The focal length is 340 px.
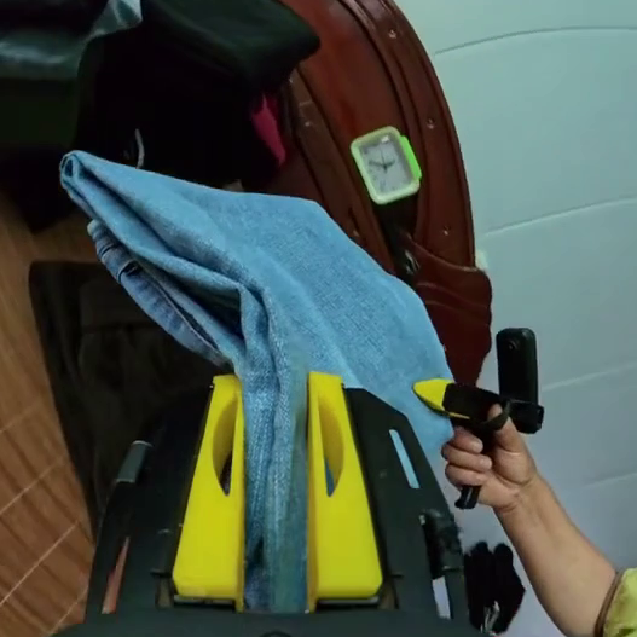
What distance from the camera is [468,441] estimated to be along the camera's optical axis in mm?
291

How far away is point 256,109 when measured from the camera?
451 millimetres

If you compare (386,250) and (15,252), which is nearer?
(15,252)

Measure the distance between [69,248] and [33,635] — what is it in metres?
0.39

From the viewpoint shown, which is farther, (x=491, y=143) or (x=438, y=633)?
(x=491, y=143)

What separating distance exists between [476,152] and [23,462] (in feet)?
3.39

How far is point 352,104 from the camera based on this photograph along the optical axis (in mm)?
758

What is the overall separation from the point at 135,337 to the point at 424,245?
73.5 centimetres

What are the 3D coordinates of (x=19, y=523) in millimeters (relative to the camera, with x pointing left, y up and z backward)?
(231, -150, -165)

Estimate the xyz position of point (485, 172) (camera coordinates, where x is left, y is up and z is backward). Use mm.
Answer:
(-428, 384, -801)

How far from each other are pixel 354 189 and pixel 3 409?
0.74 metres

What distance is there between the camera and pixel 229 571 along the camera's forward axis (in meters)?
0.05

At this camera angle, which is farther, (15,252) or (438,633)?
(15,252)

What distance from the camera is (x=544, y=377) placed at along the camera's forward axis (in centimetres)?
89.5

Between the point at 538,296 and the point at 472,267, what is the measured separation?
0.22 m

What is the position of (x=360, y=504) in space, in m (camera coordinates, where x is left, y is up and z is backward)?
(-0.011, -0.043, -0.072)

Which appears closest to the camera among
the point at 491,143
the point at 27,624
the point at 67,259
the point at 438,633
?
the point at 438,633

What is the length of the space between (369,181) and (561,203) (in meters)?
0.52

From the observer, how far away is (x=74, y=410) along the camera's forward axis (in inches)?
9.71

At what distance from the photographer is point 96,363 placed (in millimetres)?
270

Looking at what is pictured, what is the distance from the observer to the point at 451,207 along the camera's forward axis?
825mm

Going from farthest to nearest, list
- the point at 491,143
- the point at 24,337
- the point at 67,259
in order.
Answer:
the point at 491,143 > the point at 67,259 > the point at 24,337

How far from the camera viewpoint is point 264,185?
2.369ft
